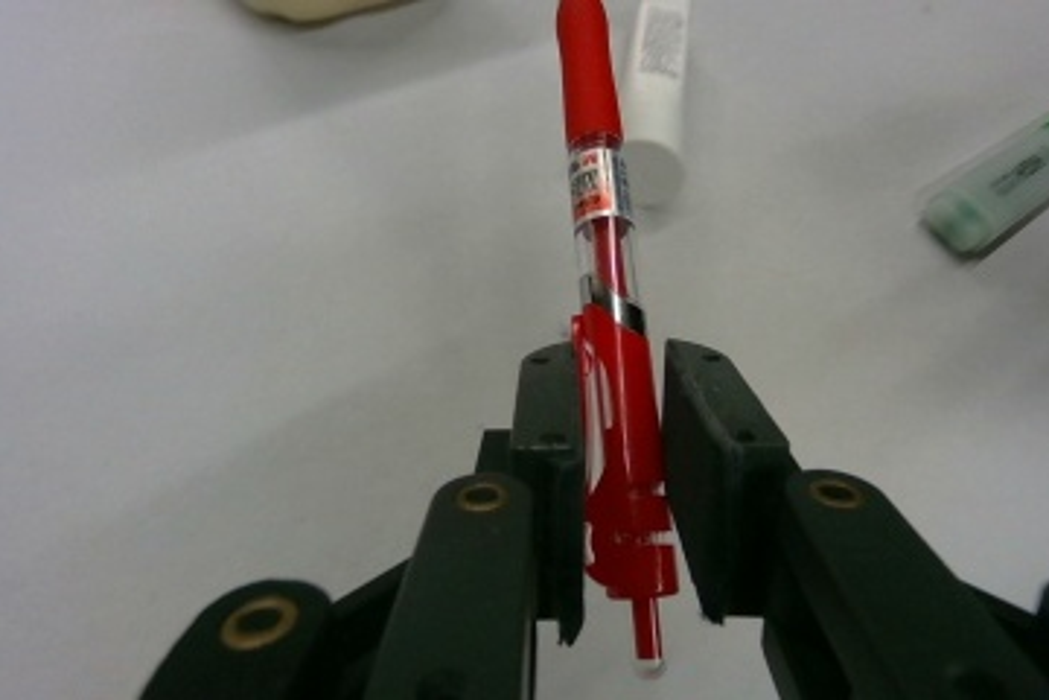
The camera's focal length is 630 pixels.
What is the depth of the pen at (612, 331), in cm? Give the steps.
Real size ~ 1.1 cm
Opposite edges: (571, 337), (644, 328)
Apparent size = sqrt((644 - 571)**2 + (337 - 328)**2) = 74 px
Depth = focal length * real size / apparent size = 630 * 1.1 / 74 = 9.4 cm
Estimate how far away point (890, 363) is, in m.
0.20
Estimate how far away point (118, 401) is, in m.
0.15
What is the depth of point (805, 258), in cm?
21.1
